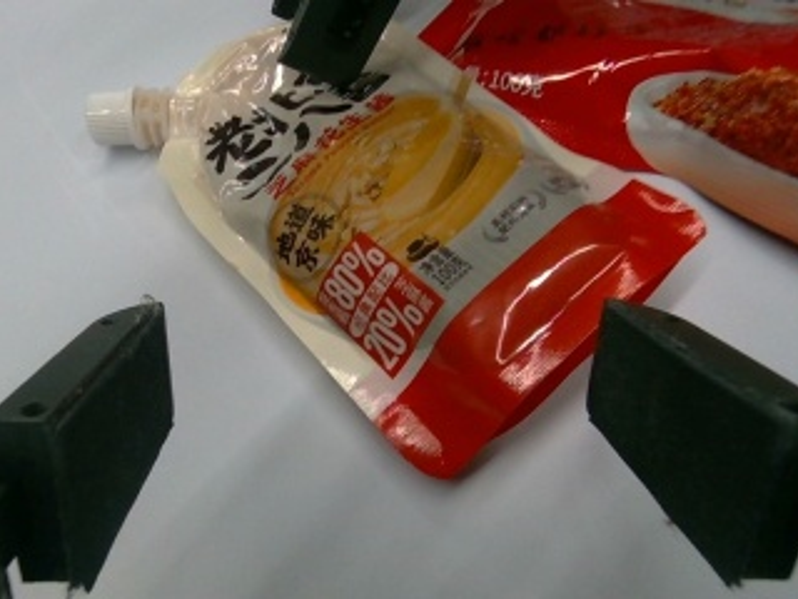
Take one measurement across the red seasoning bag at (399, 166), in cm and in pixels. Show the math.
Physical size ≈ 8.6 cm
Opposite edges: (265, 301), (479, 88)
Size in the image = √((479 - 265)² + (301 - 88)²) = 302 px
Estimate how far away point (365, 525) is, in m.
0.121
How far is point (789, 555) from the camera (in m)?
0.063
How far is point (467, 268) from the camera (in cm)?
12.0
